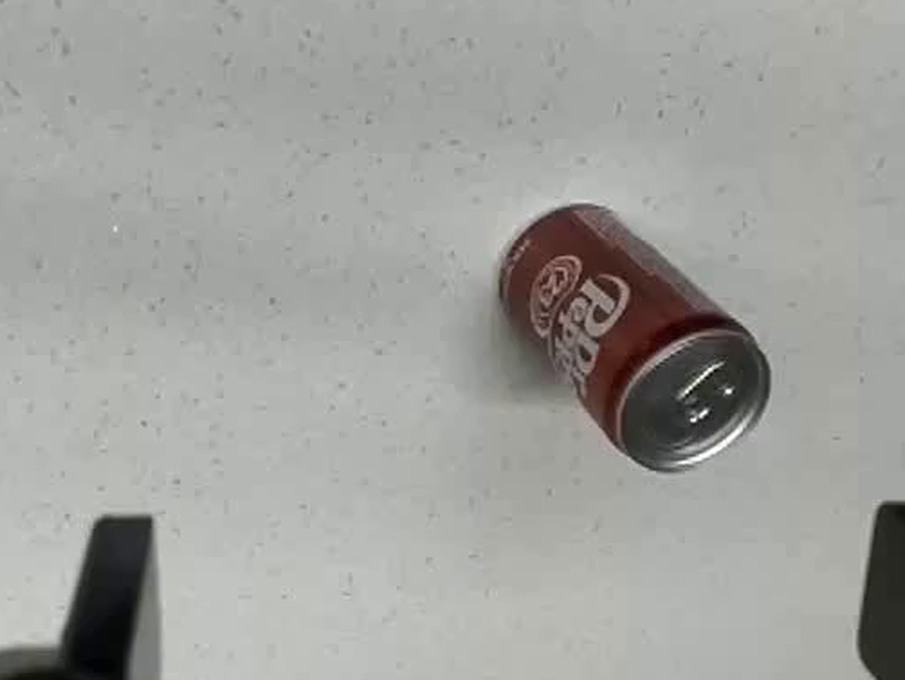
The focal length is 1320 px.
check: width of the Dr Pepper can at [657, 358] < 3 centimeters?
no
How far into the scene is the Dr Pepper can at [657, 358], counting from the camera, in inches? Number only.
16.5
